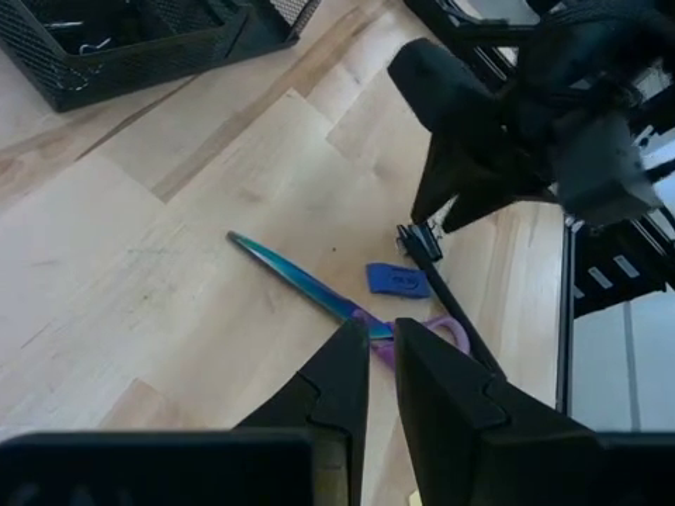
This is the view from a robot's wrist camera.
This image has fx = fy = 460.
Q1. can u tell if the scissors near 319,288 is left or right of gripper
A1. left

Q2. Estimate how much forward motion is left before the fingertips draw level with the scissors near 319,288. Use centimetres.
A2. roughly 15.4 centimetres

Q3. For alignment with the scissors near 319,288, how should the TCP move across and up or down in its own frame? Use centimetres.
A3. left: 2.4 centimetres, then down: 5.6 centimetres

